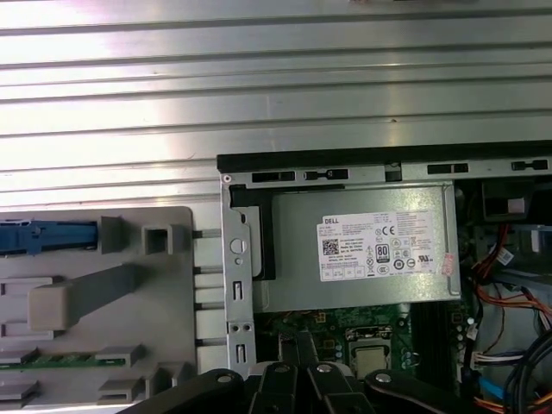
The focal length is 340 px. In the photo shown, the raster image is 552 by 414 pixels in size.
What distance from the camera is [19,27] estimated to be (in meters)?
0.382

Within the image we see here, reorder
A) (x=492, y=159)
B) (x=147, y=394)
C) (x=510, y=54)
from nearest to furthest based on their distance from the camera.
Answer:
(x=492, y=159) < (x=147, y=394) < (x=510, y=54)

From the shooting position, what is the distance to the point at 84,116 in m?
0.380

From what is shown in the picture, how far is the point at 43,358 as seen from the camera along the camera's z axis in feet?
1.160

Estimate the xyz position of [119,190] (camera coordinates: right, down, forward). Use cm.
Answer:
(-17.5, -2.3, 37.9)

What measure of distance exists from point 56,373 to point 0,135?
269 millimetres

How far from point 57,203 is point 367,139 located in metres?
0.356

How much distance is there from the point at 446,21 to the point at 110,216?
0.443 meters

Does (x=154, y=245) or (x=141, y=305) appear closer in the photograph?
(x=154, y=245)

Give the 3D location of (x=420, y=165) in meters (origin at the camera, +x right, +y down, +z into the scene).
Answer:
(0.092, -0.029, 0.216)

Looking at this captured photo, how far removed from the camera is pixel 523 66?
39.3 cm

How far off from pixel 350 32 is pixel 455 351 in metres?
0.371

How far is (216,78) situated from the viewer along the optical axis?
38.5cm

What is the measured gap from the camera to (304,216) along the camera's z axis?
222mm

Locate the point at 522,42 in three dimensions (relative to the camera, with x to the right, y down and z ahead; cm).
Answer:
(28.7, -19.6, 39.4)

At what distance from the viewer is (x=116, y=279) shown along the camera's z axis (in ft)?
1.069

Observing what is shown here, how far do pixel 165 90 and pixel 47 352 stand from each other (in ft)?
1.029

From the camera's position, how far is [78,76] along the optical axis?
0.382 metres

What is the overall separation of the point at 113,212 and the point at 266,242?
0.240 meters

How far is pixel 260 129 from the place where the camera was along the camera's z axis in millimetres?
384

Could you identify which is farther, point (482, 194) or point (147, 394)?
point (147, 394)

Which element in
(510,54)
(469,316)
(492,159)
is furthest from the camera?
(510,54)
